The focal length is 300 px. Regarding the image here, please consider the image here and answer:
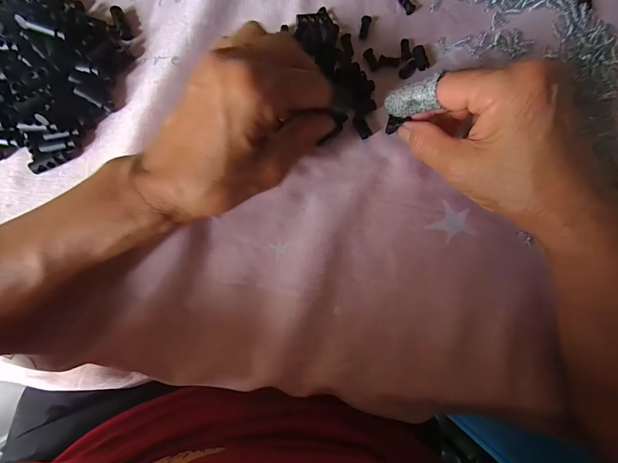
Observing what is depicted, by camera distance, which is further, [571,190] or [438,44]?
[438,44]

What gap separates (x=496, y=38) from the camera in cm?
25.6

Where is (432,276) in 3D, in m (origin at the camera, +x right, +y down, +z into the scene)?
(0.095, 0.035, 0.232)

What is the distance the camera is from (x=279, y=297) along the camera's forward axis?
21.9 cm

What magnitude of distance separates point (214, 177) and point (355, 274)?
124 mm

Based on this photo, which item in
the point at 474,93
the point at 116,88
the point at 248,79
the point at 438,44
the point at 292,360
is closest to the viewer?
the point at 248,79

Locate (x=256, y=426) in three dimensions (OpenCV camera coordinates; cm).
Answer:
(-3.6, 13.7, 21.1)

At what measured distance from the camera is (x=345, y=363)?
21.3 cm

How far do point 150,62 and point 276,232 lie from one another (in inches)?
6.57

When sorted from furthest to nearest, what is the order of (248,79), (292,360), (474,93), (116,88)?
(116,88)
(292,360)
(474,93)
(248,79)

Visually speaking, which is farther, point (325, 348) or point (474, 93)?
point (325, 348)

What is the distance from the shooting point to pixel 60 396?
245 mm

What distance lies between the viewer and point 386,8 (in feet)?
0.842

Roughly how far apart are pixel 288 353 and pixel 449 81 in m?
0.203

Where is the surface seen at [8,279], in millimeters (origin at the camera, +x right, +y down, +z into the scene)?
(-148, 24, 148)

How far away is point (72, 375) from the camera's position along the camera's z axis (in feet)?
0.791

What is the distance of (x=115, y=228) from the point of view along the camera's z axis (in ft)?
0.517

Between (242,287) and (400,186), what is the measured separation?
5.66 inches

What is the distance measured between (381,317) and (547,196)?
128 mm

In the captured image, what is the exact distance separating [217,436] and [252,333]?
69 mm

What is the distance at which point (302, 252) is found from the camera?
22.5cm

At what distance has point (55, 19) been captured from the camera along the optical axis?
21.7 centimetres

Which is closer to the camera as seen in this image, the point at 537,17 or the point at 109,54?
the point at 109,54
